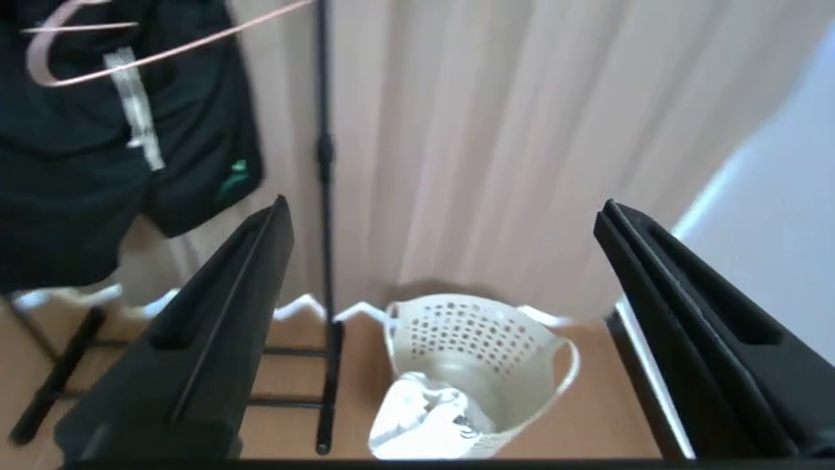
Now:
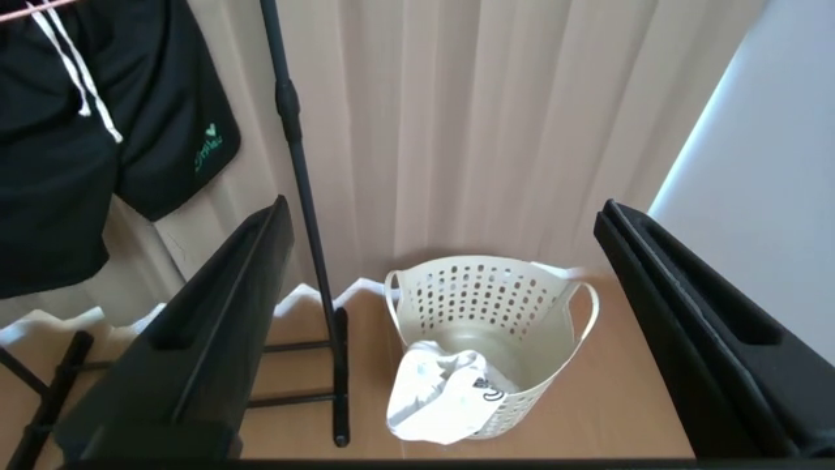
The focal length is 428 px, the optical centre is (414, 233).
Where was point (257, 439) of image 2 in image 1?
[245, 436]
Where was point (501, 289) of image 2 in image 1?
[492, 329]
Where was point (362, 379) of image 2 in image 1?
[350, 393]
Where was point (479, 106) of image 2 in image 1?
[497, 162]
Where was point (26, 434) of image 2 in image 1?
[35, 399]
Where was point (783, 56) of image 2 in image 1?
[781, 162]
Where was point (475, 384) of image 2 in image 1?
[454, 420]
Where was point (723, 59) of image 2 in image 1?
[728, 152]
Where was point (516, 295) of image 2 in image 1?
[504, 337]
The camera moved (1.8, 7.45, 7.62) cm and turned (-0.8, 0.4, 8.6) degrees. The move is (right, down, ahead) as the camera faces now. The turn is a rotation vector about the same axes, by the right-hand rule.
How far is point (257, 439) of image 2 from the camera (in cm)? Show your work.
In image 1: (245, 436)
Lens distortion: small
Corrected for the turn = (245, 436) rotated by (0.8, -0.4, -8.6) degrees = (274, 452)
Shift in x = 274 - 257 = 17 px
Pixels from centre = 274 - 414 = -140 px
Depth = (focal length * move right - pixels from centre * move ahead) / shift = (428 * 1.8 - (-140) * 7.62) / 17 = (770.4 - (-1066.8)) / 17 = 1837.2 / 17 = 108.1 cm
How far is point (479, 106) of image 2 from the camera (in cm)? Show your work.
In image 1: (497, 162)
Lens distortion: small
Corrected for the turn = (497, 162) rotated by (0.8, -0.4, -8.6) degrees = (482, 145)
Shift in y = 145 - 106 = 39 px
Pixels from centre = 145 - 233 = -88 px
Depth = (focal length * move down - pixels from centre * move ahead) / shift = (428 * 7.45 - (-88) * 7.62) / 39 = (3188.6 - (-670.56)) / 39 = 3859.16 / 39 = 99.0 cm
